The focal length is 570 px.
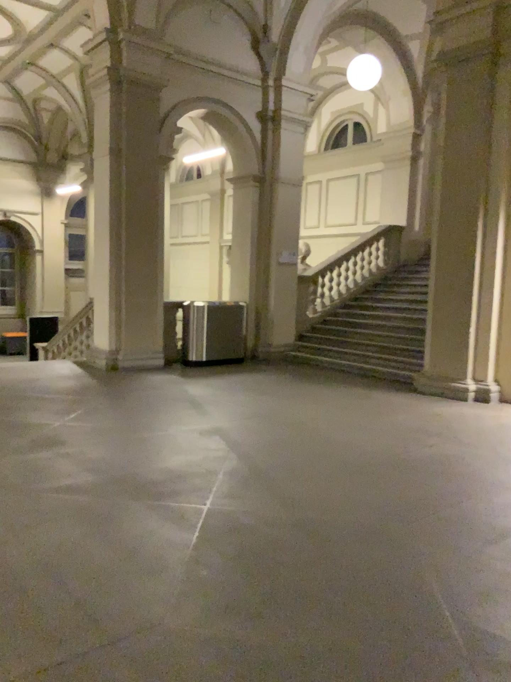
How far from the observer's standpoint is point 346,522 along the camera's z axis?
326 cm

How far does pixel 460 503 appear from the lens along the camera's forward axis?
3.59 metres

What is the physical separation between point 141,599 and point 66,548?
2.01ft

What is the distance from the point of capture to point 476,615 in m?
2.38

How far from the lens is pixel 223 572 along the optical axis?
8.66 feet

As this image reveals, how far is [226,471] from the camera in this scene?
4035 millimetres

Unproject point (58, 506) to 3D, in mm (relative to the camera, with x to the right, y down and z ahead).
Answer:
(-1142, 1006, 3312)

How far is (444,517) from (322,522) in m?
0.76

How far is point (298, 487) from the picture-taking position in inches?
149

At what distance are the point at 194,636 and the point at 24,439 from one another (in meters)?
2.91

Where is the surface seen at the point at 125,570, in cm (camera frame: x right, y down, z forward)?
(-60, 109, 262)

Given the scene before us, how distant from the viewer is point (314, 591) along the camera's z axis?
8.22 ft

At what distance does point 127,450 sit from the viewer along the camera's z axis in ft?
14.5

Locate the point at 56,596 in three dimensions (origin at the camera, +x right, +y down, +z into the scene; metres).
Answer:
(-0.84, 1.11, 2.40)

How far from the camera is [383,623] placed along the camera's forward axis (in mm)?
2291
